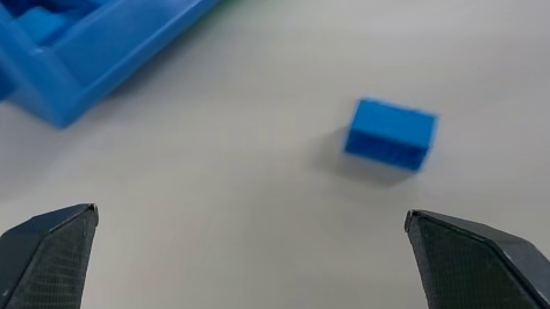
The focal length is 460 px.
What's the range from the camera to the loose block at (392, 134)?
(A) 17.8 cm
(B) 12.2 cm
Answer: A
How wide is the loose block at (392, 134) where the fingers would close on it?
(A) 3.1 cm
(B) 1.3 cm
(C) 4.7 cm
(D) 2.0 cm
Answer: A
